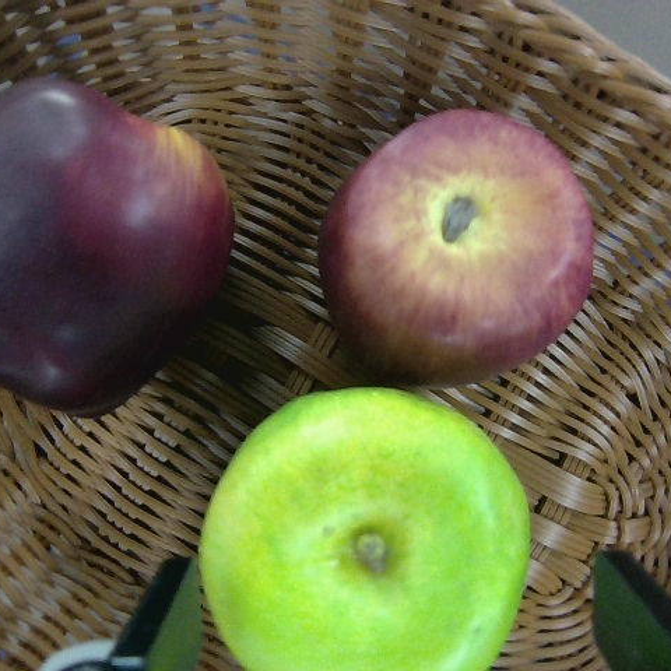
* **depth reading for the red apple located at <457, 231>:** 154 millimeters
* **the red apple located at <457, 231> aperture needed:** 69 millimeters
